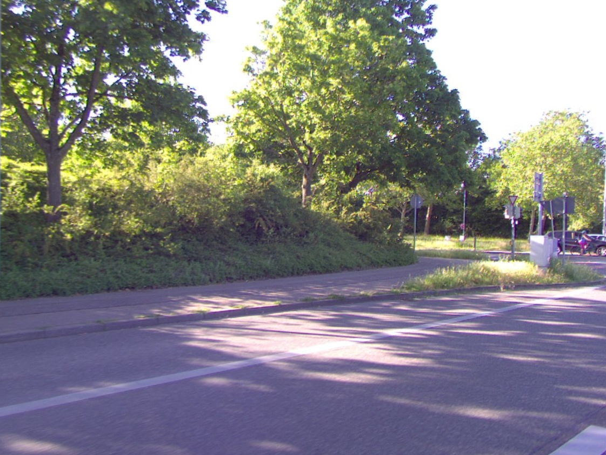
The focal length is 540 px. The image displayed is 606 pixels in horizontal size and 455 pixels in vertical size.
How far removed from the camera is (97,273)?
1153 cm

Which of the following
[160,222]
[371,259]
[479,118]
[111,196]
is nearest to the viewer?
[160,222]

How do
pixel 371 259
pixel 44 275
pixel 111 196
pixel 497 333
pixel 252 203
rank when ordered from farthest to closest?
pixel 371 259 → pixel 252 203 → pixel 111 196 → pixel 44 275 → pixel 497 333

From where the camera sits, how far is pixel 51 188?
13.4 metres

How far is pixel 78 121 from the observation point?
42.9 feet

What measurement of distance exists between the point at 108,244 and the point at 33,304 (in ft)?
12.8

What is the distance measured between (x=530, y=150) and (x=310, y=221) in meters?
38.8

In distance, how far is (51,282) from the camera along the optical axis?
10564 mm

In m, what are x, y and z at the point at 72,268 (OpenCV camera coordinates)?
(-5.14, 0.88, 11.42)

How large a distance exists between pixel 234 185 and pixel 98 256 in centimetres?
565

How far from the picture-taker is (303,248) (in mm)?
17169

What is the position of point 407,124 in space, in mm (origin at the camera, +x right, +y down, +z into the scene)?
(4510, -4386, 24756)

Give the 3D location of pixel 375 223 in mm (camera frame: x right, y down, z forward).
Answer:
(2938, -174, 22791)

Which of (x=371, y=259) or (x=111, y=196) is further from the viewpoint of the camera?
(x=371, y=259)

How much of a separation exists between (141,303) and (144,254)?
3634 millimetres

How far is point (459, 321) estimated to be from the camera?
10.1 meters

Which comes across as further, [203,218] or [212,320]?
[203,218]

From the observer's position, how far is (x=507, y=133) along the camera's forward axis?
7988 cm

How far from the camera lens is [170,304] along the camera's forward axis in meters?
10.2

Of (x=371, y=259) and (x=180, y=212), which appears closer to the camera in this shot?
(x=180, y=212)

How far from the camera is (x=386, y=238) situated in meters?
22.1

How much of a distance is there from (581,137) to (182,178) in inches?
2189

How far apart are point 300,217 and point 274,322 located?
1034 cm
